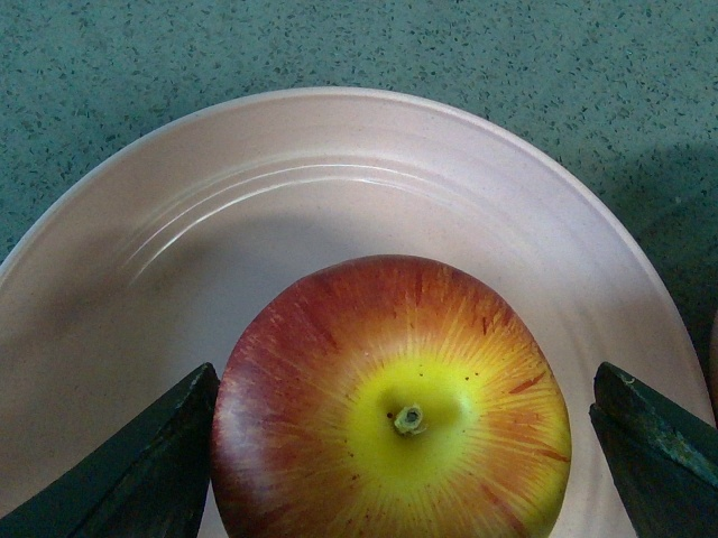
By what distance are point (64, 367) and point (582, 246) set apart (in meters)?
0.158

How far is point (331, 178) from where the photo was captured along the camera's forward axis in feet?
0.504

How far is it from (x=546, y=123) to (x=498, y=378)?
141mm

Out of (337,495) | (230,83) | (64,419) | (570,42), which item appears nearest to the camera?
(337,495)

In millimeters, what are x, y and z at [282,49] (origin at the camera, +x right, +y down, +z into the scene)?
(-31, -92, 182)

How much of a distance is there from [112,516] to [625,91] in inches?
8.98

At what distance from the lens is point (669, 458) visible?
0.245 ft

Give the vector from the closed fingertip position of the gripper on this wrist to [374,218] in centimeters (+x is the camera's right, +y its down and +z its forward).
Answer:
(-0.4, -4.1, 5.4)

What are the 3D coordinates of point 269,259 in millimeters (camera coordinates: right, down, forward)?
(-30, -5, 150)

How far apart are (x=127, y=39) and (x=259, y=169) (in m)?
0.091

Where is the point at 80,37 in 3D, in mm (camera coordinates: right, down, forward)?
(-112, -96, 179)

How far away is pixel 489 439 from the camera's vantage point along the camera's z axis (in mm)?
77

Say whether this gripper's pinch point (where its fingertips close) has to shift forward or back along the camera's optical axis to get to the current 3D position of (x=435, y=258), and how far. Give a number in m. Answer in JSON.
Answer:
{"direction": "forward", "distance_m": 0.053}

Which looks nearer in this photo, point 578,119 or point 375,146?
point 375,146

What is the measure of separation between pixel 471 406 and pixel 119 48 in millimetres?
190

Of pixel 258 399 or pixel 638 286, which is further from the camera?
pixel 638 286

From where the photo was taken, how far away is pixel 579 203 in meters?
0.141

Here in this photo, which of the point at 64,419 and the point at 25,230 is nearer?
the point at 64,419

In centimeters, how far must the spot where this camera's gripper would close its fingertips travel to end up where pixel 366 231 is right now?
6.5

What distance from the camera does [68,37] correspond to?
17.9cm

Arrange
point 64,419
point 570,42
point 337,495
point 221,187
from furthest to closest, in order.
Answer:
1. point 570,42
2. point 221,187
3. point 64,419
4. point 337,495

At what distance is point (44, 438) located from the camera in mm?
119

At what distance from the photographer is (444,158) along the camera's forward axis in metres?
0.151

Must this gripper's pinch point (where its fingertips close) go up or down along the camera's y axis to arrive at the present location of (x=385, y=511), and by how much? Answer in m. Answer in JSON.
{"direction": "down", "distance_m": 0.017}

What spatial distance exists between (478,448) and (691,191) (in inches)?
6.57

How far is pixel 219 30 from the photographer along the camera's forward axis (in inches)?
7.15

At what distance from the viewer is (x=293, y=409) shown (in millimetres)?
76
